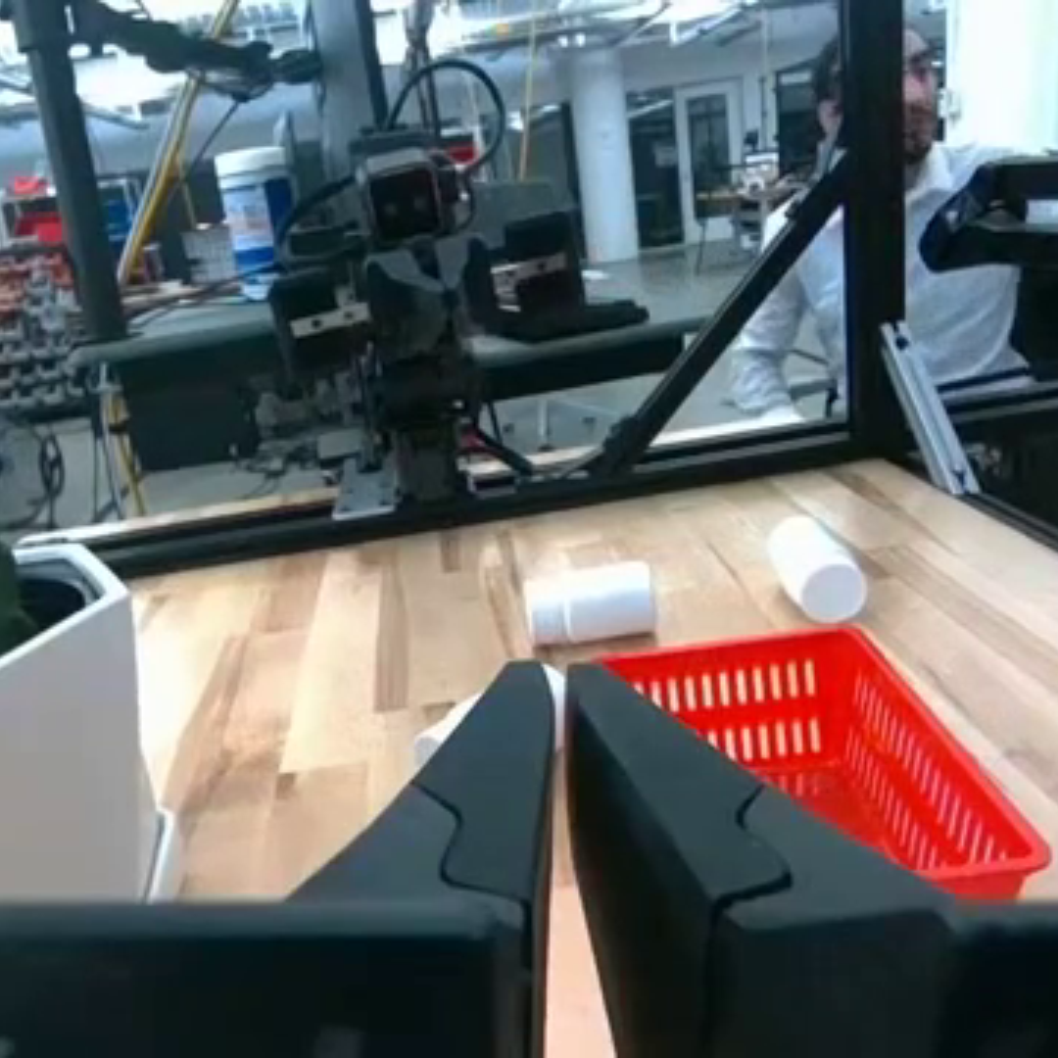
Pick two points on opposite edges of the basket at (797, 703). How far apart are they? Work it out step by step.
Actual size ≈ 14.4 cm
Edges: (714, 644), (1047, 854)
Size in pixels = sqrt((1047 - 714)^2 + (854 - 644)^2) = 394 px
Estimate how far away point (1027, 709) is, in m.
0.432
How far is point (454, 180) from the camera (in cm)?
58.3
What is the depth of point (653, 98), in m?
3.374
